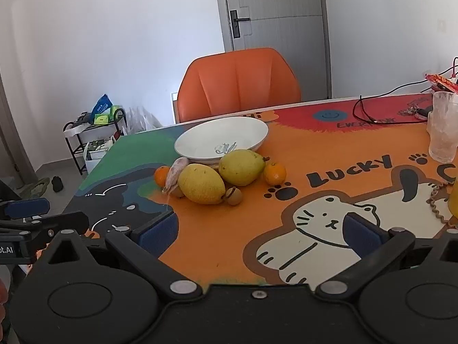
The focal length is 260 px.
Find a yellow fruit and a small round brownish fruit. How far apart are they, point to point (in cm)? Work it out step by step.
Yellow fruit: pixel (199, 182), depth: about 37.6 cm
Small round brownish fruit: pixel (233, 195), depth: about 38.2 cm
Offset across the image: about 5.5 cm
Depth offset = 38.2 - 37.6 = 0.6 cm
Total distance = sqrt(offset across the image^2 + depth offset^2) = sqrt(5.5^2 + 0.6^2) = 5.5 cm
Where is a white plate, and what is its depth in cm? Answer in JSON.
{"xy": [205, 143], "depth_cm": 58.0}
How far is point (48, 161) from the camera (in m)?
2.164
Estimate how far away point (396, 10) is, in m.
0.984
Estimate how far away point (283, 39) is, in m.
1.980
